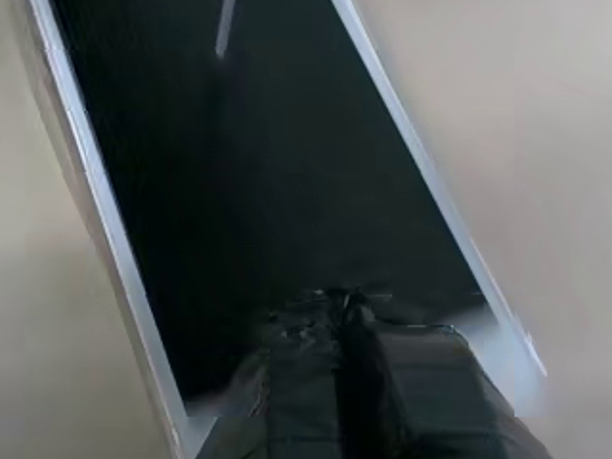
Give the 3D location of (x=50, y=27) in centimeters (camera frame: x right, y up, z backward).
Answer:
(-4.8, 3.8, -14.0)

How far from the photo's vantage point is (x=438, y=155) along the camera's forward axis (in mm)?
145

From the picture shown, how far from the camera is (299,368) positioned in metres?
0.073

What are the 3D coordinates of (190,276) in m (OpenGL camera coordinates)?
(-0.019, -0.008, -0.125)

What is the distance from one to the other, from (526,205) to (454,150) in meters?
0.017

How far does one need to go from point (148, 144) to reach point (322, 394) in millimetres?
77

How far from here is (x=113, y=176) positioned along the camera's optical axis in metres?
0.130

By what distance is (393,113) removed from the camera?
0.148 meters

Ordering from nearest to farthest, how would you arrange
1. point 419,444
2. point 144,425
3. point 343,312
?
1. point 419,444
2. point 343,312
3. point 144,425

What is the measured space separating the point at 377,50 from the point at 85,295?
7.5cm

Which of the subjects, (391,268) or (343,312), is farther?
(391,268)

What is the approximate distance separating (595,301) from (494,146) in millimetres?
34

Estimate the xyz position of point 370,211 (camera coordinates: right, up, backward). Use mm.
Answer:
(11, 3, -138)

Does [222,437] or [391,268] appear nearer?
[222,437]

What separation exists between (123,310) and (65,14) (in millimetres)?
59

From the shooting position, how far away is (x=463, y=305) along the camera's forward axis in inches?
5.24

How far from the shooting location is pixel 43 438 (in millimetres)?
112

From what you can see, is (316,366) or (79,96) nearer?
(316,366)

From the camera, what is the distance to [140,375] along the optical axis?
0.118 m

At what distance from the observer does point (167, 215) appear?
0.423ft

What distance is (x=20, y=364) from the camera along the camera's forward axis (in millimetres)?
116

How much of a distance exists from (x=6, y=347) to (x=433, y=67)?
0.314ft

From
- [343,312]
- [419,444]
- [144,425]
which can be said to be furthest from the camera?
[144,425]
